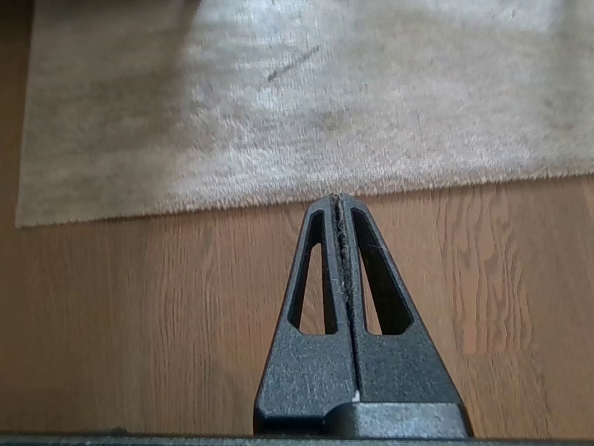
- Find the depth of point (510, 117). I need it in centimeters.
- 68.4cm
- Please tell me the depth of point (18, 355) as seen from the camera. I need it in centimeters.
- 66.1cm
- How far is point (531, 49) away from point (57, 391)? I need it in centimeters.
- 100.3cm
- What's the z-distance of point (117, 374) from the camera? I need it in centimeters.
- 64.2cm
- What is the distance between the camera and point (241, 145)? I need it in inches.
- 27.8in
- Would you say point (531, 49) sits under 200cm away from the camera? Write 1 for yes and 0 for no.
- 1
